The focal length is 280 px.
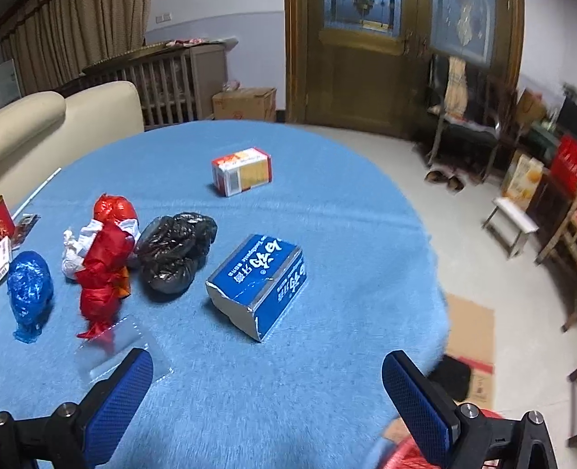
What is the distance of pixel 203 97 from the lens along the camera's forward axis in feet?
6.406

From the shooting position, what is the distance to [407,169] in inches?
77.19

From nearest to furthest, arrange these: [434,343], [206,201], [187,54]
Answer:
[434,343] < [206,201] < [187,54]

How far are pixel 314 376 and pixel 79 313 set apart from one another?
0.871 feet

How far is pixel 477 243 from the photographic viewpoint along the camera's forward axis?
4.388 feet

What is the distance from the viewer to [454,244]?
131.7 cm

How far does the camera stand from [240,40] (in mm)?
2068

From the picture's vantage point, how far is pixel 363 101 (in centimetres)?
234.2

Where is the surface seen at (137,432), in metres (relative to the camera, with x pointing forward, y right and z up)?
(0.156, -0.121, -0.157)

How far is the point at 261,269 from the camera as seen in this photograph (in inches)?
9.76

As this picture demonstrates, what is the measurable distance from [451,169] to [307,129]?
1.337 m

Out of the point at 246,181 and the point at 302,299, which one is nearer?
the point at 302,299

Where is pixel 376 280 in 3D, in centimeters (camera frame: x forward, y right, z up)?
(29.2, 9.8, -4.9)

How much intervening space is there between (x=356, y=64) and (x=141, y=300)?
258.4 cm

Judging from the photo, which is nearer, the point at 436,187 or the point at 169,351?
the point at 169,351

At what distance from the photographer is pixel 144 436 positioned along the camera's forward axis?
155 mm

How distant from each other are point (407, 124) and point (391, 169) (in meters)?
0.863

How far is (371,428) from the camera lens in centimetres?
17.2

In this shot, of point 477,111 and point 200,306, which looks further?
point 477,111

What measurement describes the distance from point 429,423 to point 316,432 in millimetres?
145

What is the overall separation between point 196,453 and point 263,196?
0.344m

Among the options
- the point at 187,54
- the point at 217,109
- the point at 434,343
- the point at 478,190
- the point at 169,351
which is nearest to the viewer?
the point at 169,351

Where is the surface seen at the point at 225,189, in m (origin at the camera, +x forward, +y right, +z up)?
(0.404, -0.092, 0.068)
